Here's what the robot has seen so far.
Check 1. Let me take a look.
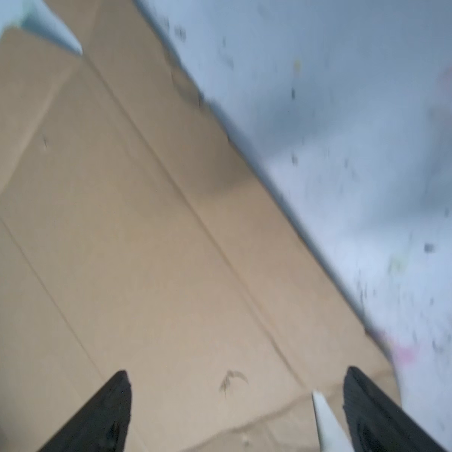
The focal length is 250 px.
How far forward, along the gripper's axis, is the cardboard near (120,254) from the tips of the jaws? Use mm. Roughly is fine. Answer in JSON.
{"answer_mm": 114}
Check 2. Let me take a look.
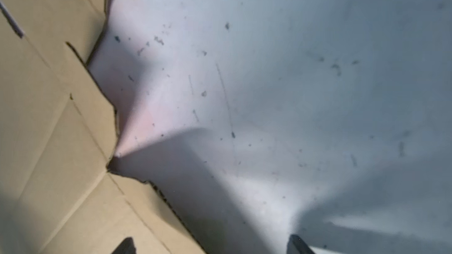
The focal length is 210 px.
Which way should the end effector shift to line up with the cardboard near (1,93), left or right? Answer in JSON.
{"answer": "left"}
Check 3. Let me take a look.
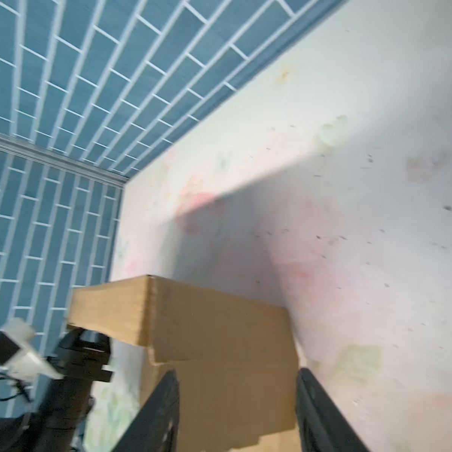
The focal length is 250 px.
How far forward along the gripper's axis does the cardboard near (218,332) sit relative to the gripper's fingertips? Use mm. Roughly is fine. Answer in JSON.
{"answer_mm": 89}
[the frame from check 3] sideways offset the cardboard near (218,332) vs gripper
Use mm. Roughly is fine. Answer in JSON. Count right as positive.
{"right_mm": -10}
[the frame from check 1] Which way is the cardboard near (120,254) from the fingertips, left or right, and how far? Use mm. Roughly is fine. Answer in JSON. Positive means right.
{"right_mm": -88}
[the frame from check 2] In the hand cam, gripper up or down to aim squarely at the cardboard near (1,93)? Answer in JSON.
{"answer": "up"}
